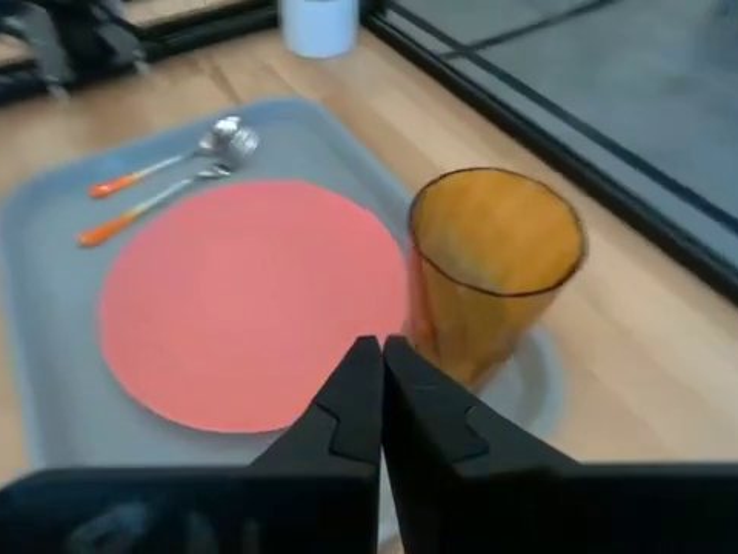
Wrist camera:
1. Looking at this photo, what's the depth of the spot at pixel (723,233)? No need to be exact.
68 inches
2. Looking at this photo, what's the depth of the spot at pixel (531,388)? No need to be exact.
15 inches
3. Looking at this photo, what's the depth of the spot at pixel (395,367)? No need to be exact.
4 inches
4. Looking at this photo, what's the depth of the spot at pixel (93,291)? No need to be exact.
16 inches
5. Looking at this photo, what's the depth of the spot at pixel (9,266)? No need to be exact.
16 inches
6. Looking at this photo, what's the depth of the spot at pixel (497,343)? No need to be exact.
12 inches
